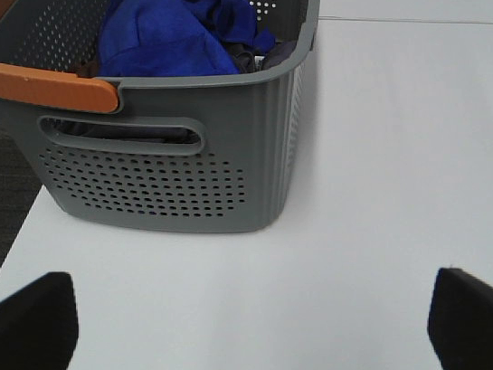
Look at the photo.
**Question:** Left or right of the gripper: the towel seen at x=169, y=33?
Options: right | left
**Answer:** left

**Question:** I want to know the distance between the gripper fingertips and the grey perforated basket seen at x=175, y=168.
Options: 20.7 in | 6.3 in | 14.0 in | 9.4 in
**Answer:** 9.4 in

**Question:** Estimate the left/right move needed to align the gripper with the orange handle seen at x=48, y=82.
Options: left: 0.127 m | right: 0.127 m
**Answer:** left: 0.127 m

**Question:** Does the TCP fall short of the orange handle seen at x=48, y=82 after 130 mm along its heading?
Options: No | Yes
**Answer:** Yes

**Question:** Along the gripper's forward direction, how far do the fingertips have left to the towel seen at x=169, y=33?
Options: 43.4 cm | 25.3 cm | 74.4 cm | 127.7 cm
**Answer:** 43.4 cm

